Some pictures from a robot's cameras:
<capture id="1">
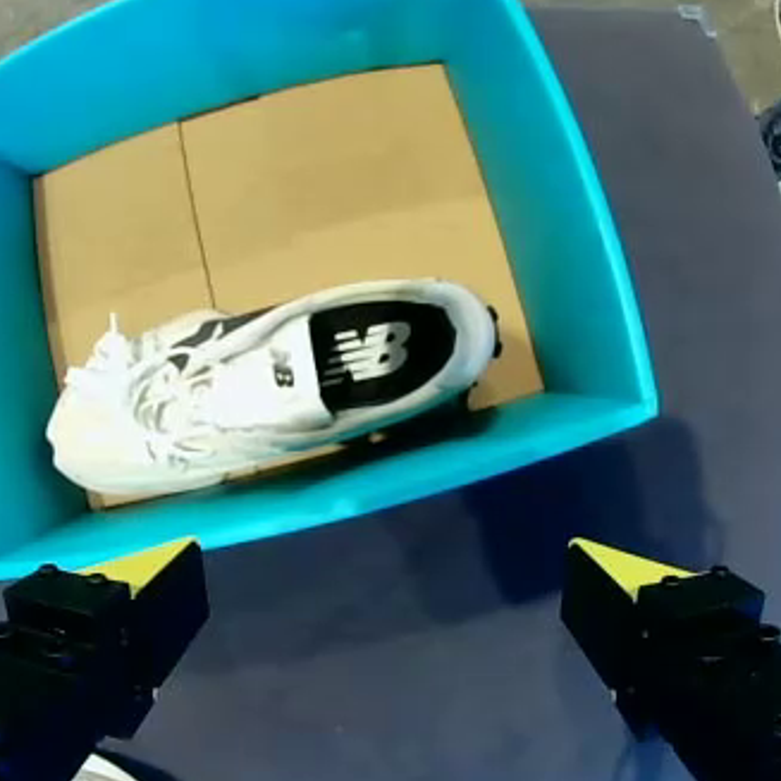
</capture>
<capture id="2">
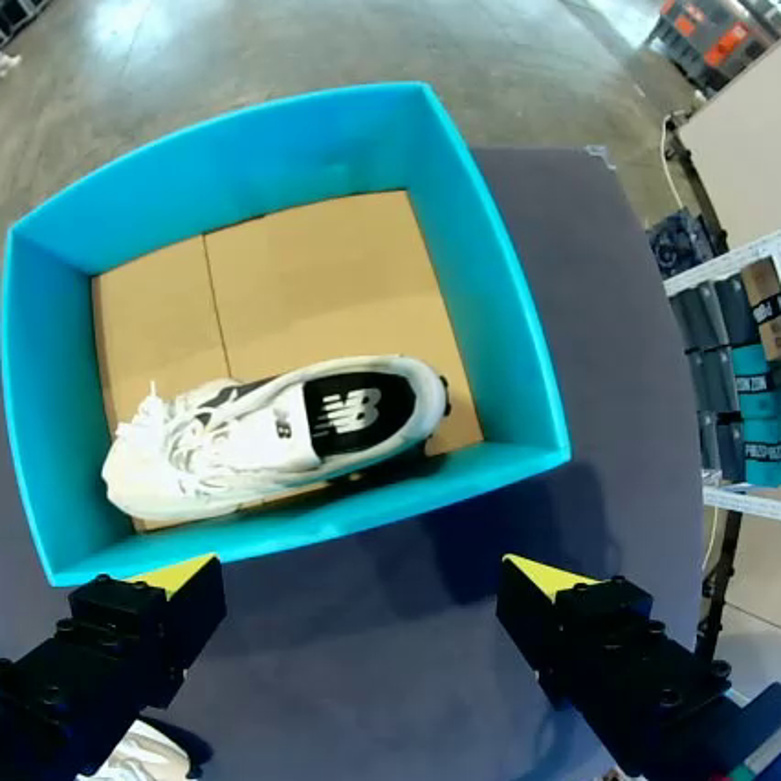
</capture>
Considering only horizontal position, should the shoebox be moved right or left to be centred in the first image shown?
Right.
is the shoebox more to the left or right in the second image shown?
Left.
